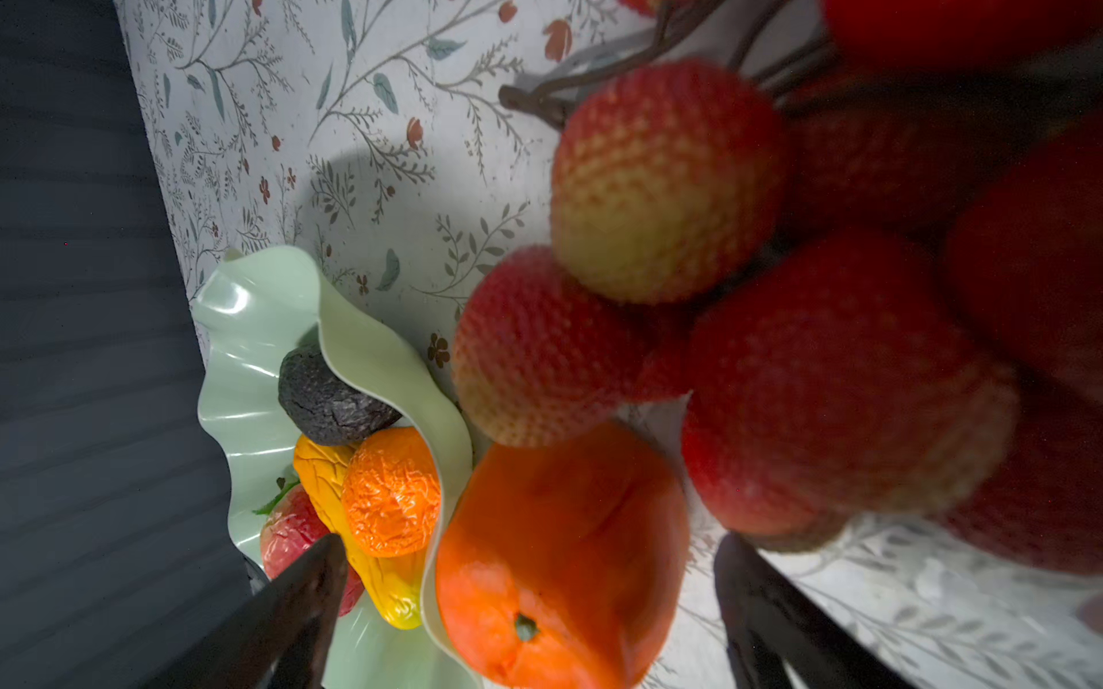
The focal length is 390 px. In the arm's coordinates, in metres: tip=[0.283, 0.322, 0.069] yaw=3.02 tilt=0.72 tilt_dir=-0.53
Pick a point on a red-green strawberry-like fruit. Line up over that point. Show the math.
Red-green strawberry-like fruit: at (848, 388)
Spot straight below the gripper: (528, 556)
Error right in the image ≈ 0.055 m
Error up in the image ≈ 0.052 m
Image right, in the arm's axes = (cos(yaw), sin(yaw)) = (cos(3.02), sin(3.02)) = (-0.993, 0.121)
Image up, in the arm's axes = (-sin(yaw), cos(yaw)) = (-0.121, -0.993)
Move = error right * image right + error up * image up = 0.055 * (-0.993, 0.121) + 0.052 * (-0.121, -0.993) = (-0.061, -0.045) m
New position = tip + move = (0.283, 0.322) + (-0.061, -0.045) = (0.222, 0.277) m
Distance to move = sqrt((-0.061)^2 + (-0.045)^2) = 0.076 m
Lined up before the move (within 0.02 m)? 0.076 >= 0.02, so no
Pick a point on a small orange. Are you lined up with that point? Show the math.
Small orange: at (392, 484)
Spot straight below the gripper: (528, 556)
Error right in the image ≈ -0.083 m
Error up in the image ≈ -0.020 m (measured parallel to the ground, though from here the point appears above the landing spot)
Image right, in the arm's axes = (cos(yaw), sin(yaw)) = (cos(3.02), sin(3.02)) = (-0.993, 0.121)
Image up, in the arm's axes = (-sin(yaw), cos(yaw)) = (-0.121, -0.993)
Move = error right * image right + error up * image up = -0.083 * (-0.993, 0.121) + (-0.020) * (-0.121, -0.993) = (0.085, 0.010) m
New position = tip + move = (0.283, 0.322) + (0.085, 0.010) = (0.368, 0.332) m
Distance to move = sqrt(0.085^2 + 0.010^2) = 0.086 m
Lined up (within 0.02 m)? 0.086 >= 0.02, so no
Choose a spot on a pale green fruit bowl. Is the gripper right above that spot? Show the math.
Pale green fruit bowl: at (270, 305)
Spot straight below the gripper: (528, 556)
Error right in the image ≈ -0.174 m
Error up in the image ≈ 0.043 m
Image right, in the arm's axes = (cos(yaw), sin(yaw)) = (cos(3.02), sin(3.02)) = (-0.993, 0.121)
Image up, in the arm's axes = (-sin(yaw), cos(yaw)) = (-0.121, -0.993)
Move = error right * image right + error up * image up = -0.174 * (-0.993, 0.121) + 0.043 * (-0.121, -0.993) = (0.168, -0.064) m
New position = tip + move = (0.283, 0.322) + (0.168, -0.064) = (0.451, 0.258) m
Distance to move = sqrt(0.168^2 + (-0.064)^2) = 0.180 m
Lined up (within 0.02 m)? 0.180 >= 0.02, so no
